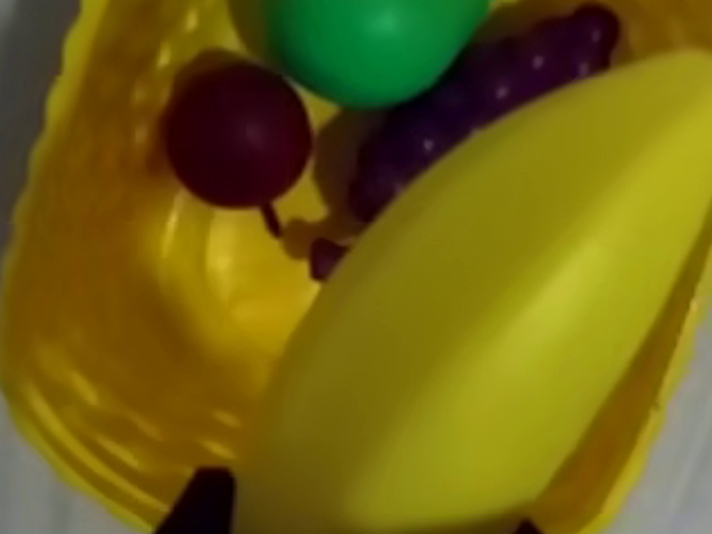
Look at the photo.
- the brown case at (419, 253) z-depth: brown case not visible
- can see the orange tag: false
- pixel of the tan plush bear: can't see any tan plush bear
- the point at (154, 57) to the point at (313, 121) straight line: 6.3 centimetres
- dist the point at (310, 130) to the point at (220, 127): 3.3 centimetres
